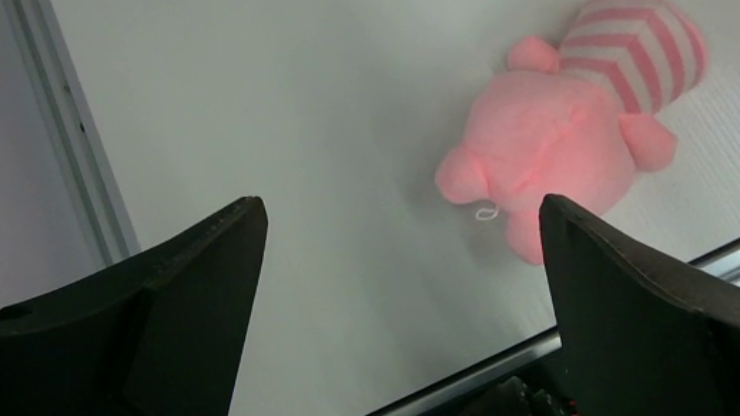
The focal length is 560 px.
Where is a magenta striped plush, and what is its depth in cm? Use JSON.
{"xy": [632, 42], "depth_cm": 34.5}
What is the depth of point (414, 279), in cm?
42.6
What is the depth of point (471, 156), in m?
0.36
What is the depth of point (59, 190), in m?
0.52
